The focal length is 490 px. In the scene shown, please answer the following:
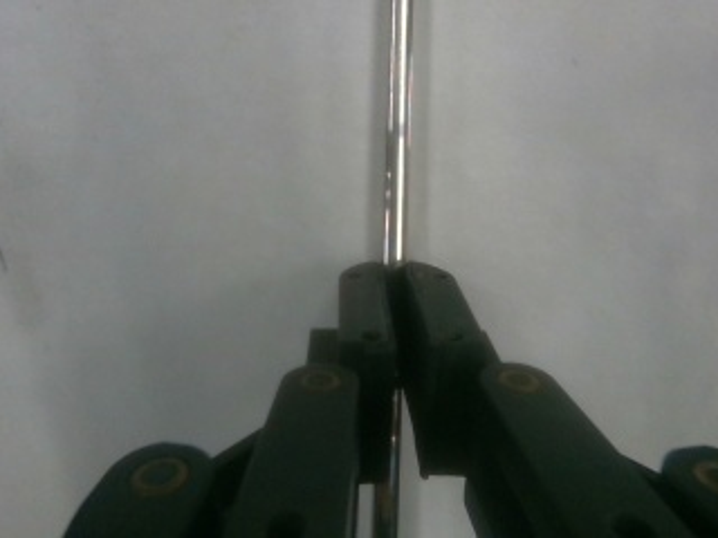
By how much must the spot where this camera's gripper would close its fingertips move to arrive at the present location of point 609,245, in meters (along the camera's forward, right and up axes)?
(0.002, 0.052, 0.012)

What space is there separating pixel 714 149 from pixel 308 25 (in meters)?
0.094

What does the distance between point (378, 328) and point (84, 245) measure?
0.075 meters

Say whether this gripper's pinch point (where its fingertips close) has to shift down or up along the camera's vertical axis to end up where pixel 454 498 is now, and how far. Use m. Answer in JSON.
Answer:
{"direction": "down", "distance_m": 0.051}

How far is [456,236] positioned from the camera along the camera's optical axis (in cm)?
11.2

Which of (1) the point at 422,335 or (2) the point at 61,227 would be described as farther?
(2) the point at 61,227

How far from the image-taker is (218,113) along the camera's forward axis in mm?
105

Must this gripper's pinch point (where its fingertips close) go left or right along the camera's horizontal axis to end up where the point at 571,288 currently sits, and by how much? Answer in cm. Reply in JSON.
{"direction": "right", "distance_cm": 4.3}

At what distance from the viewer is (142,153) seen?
0.349ft

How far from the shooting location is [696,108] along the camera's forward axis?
109mm

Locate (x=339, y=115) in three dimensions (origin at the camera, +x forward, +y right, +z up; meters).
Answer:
(0.106, -0.004, 0.034)

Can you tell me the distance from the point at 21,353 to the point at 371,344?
0.093m

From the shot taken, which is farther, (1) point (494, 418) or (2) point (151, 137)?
(2) point (151, 137)

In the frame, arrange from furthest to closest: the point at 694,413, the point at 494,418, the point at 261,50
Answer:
the point at 694,413
the point at 261,50
the point at 494,418

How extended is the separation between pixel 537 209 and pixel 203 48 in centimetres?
8.1

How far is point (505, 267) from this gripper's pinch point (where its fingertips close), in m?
0.029

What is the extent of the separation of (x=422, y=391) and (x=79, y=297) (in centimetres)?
8.5

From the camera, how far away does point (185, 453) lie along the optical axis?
0.057 metres

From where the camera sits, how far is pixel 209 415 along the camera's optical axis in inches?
4.70

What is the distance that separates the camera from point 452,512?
4.94 inches

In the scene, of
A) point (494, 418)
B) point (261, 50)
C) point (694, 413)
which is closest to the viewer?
point (494, 418)

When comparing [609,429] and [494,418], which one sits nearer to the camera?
[494,418]

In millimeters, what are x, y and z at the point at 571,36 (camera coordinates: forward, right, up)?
(105, 45, 50)

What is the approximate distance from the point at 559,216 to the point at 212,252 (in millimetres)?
80

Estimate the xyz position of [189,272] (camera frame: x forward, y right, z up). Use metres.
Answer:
(0.112, -0.039, -0.001)

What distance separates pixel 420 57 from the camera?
4.12 inches

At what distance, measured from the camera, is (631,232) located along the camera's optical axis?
4.48 inches
